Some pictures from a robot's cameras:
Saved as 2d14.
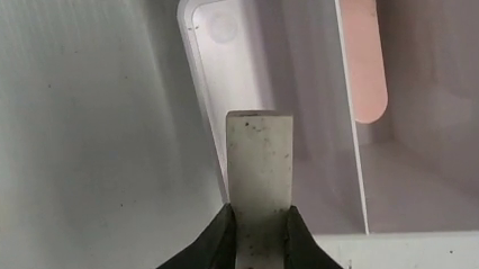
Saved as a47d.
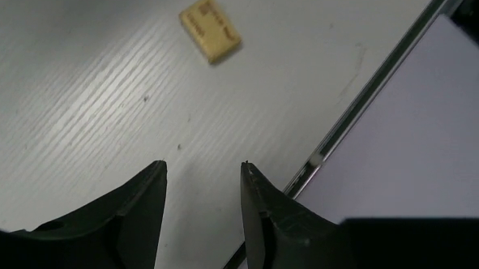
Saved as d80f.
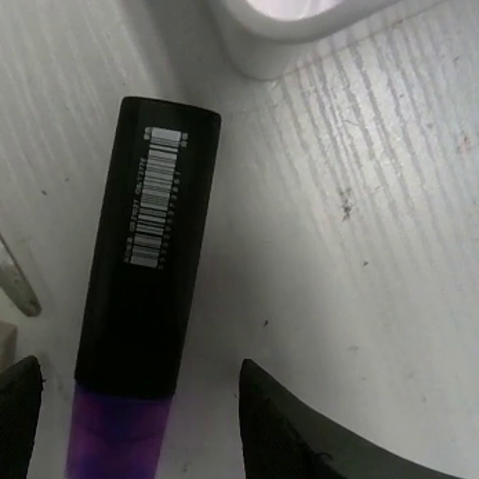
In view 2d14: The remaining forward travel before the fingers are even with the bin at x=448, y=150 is 4.2 centimetres.
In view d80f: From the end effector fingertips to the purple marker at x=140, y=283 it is 3.1 centimetres.
